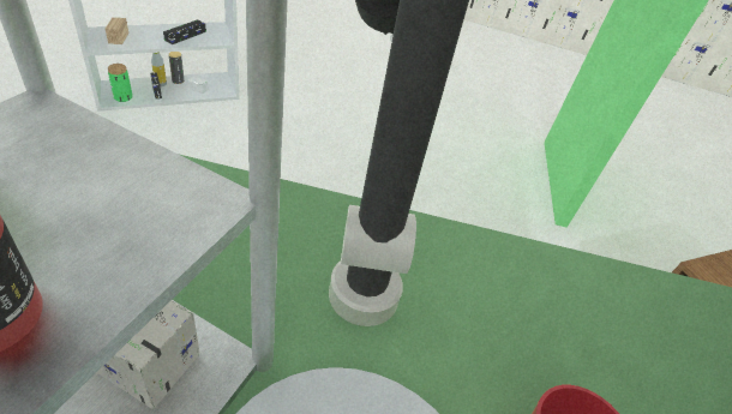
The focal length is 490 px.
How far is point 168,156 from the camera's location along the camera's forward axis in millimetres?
357

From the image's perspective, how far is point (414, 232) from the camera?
1.589 ft

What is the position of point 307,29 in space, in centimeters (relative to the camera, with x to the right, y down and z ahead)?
(-32.6, -97.9, 267.5)

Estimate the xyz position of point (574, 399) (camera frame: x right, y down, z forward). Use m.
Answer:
(0.173, 0.161, 0.429)

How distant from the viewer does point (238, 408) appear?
18.26 inches

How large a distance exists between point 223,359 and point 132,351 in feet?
0.344

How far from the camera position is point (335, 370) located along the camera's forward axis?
19.42 inches

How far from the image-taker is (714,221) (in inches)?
77.07

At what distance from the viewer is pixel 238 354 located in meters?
0.489

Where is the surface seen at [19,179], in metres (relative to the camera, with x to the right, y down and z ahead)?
(-0.236, -0.019, 0.318)

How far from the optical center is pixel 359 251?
48.0 cm

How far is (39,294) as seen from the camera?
0.253m

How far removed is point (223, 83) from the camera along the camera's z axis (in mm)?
2139
